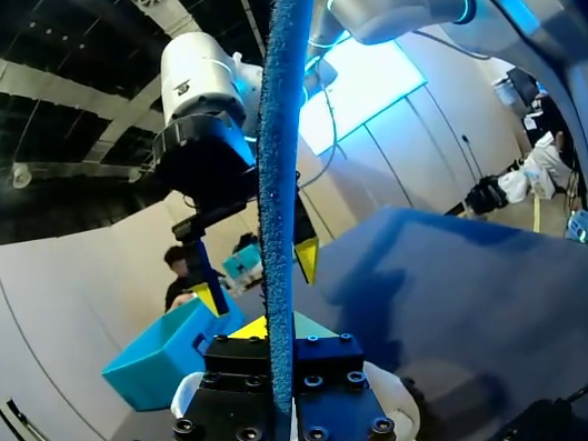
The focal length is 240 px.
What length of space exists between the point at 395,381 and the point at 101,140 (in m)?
5.305

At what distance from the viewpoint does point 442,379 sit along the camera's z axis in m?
0.167

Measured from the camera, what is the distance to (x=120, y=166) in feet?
14.470

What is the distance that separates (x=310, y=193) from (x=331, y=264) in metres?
1.533

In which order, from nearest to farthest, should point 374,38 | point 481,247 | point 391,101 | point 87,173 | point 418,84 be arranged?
point 374,38 → point 481,247 → point 418,84 → point 391,101 → point 87,173

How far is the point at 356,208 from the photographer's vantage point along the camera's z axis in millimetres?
2136

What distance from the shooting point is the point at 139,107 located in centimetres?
332.6

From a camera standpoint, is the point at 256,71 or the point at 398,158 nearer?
the point at 256,71

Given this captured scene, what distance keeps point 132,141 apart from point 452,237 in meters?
5.540

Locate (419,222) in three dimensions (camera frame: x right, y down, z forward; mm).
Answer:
(348, 5, 587)

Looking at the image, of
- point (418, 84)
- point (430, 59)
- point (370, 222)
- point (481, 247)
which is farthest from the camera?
point (430, 59)

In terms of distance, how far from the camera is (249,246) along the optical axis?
186.6 centimetres

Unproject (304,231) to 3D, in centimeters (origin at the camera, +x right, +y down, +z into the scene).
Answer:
(0.8, 0.9, 18.9)

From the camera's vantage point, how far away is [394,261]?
0.493m

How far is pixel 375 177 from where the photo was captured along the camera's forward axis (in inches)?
80.01

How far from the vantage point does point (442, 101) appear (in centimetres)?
173.1

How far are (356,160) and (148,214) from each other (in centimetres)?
235.1

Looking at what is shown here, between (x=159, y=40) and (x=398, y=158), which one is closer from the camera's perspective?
(x=398, y=158)

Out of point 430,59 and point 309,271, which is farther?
point 430,59

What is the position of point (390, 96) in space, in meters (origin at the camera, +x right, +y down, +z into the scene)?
(0.652, -0.829, 1.319)

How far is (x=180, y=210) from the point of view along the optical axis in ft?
8.416

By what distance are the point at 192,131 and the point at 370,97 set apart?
1.592 m

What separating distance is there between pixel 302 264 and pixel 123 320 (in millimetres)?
2307
